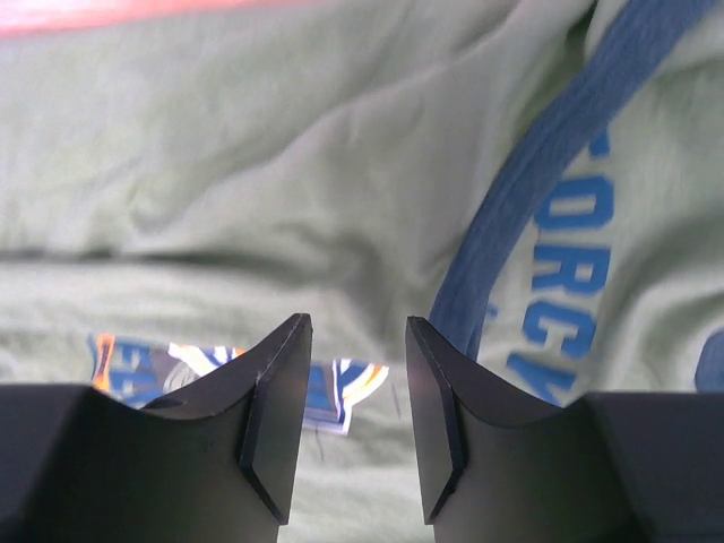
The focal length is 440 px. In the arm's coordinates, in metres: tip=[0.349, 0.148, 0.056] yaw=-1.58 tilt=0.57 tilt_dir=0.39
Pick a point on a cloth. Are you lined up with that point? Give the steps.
Cloth: at (222, 174)
Where the gripper would land: (381, 279)
Error right in the picture ≈ -0.069 m
Error up in the picture ≈ 0.041 m
Picture right, in the arm's axes = (cos(yaw), sin(yaw)) = (cos(-1.58), sin(-1.58)) = (-0.009, -1.000)
Picture up, in the arm's axes = (-sin(yaw), cos(yaw)) = (1.000, -0.009)
Move = error right * picture right + error up * picture up = -0.069 * (-0.009, -1.000) + 0.041 * (1.000, -0.009) = (0.042, 0.069) m
New position = tip + move = (0.349, 0.148) + (0.042, 0.069) = (0.391, 0.217) m
Length of the move = sqrt(0.042^2 + 0.069^2) = 0.081 m
Lined up (within 0.02 m)? 0.081 >= 0.02, so no
